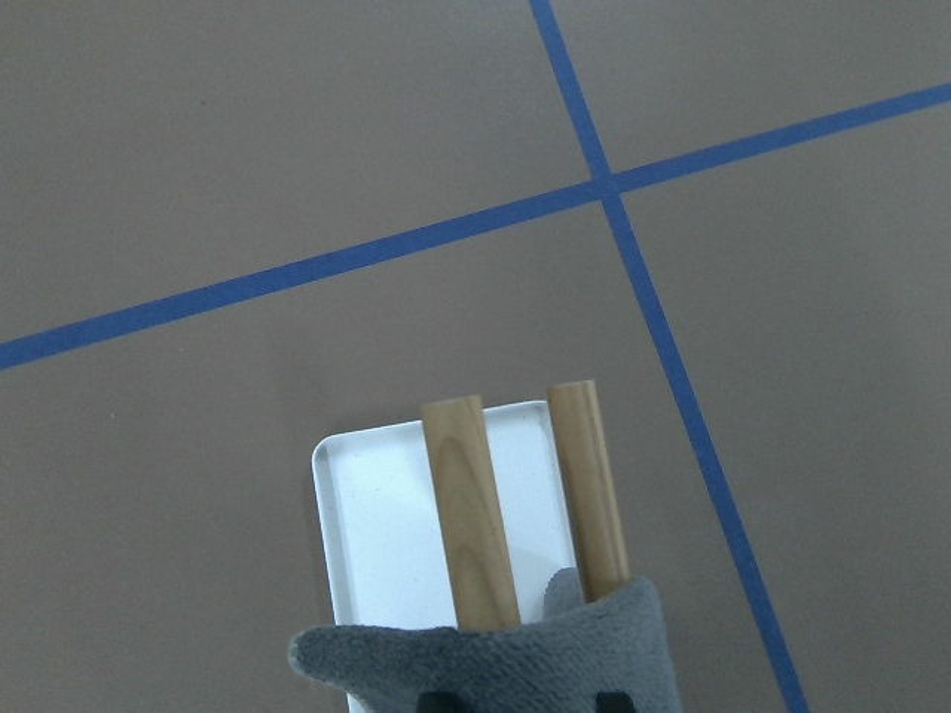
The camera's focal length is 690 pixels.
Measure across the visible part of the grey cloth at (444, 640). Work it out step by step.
Physical span ~ 10.3 cm
Edge pixels: (293, 640), (664, 640)
Span in pixels = 664 - 293 = 371 px
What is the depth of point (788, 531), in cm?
32.2
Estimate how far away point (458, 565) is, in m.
0.16
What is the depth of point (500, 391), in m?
0.30
